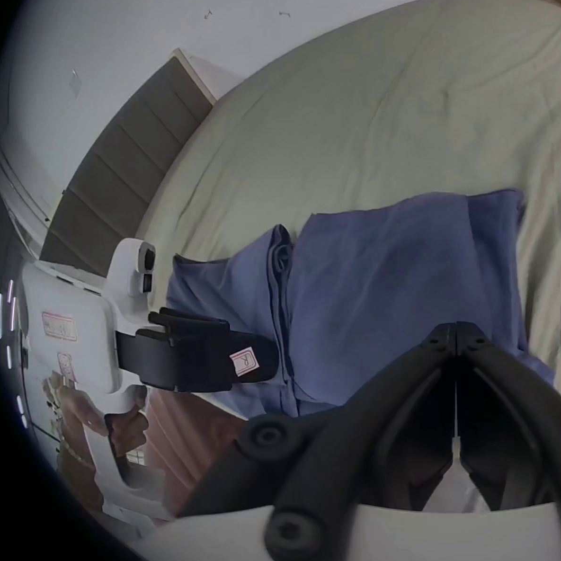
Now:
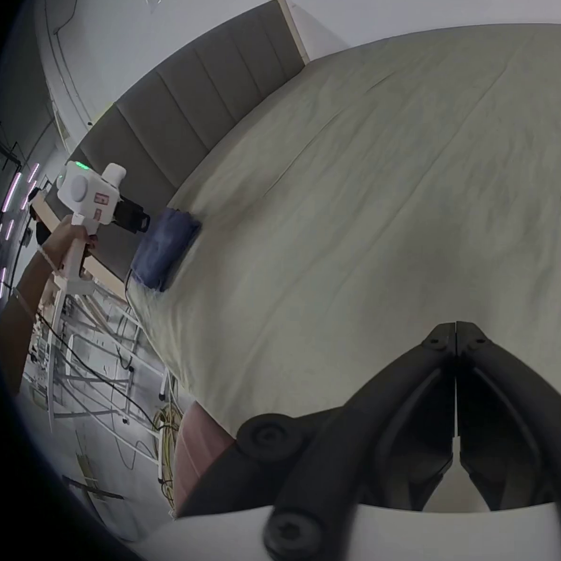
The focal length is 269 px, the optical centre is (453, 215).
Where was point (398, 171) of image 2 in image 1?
[247, 168]
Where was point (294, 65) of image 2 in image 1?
[202, 109]
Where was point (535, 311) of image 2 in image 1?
[295, 229]
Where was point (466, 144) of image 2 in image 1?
[287, 133]
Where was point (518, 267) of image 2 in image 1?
[292, 204]
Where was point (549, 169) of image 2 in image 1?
[332, 129]
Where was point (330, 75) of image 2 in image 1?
[226, 110]
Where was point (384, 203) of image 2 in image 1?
[236, 192]
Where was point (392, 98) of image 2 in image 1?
[257, 116]
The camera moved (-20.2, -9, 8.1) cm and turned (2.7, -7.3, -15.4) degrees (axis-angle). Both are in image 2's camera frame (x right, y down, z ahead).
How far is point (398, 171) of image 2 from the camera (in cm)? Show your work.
Same point in image 1: (247, 168)
Lens distortion: too large to triangulate
Estimated depth ≈ 33.2 cm
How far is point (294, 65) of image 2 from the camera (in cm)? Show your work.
Same point in image 1: (202, 109)
Lens distortion: too large to triangulate
Estimated depth ≈ 90.5 cm
